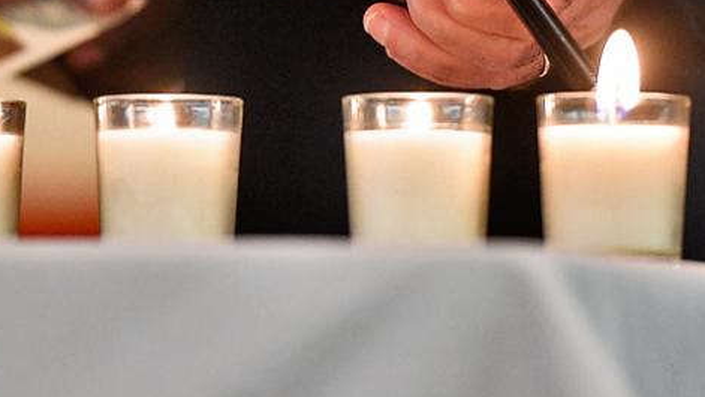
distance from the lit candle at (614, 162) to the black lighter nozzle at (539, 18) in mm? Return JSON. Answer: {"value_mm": 112}
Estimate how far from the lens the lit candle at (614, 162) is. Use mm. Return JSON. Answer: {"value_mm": 876}
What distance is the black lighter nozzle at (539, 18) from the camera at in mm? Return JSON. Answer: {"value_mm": 785}
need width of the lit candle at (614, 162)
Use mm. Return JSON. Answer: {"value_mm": 51}
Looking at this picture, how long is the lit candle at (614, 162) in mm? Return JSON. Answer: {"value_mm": 78}
